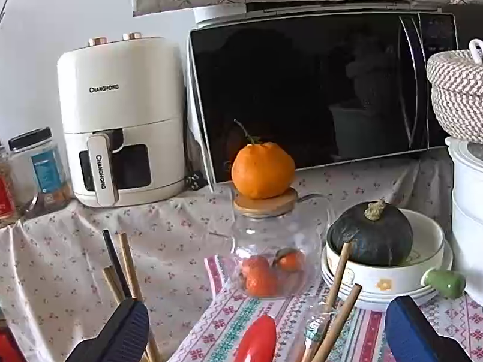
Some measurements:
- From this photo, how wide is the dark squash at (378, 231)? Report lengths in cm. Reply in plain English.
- The span of the dark squash at (378, 231) from edge to edge is 9.6 centimetres.
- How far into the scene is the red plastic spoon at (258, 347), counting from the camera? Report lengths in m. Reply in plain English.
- The camera is separated from the red plastic spoon at (258, 347) by 0.178 metres.
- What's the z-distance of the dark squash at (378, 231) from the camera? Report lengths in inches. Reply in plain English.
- The range from the camera to the dark squash at (378, 231) is 16.1 inches.
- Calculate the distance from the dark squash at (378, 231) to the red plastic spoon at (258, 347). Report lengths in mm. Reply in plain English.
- A string stretched from the dark squash at (378, 231) to the red plastic spoon at (258, 347) would measure 268 millimetres.
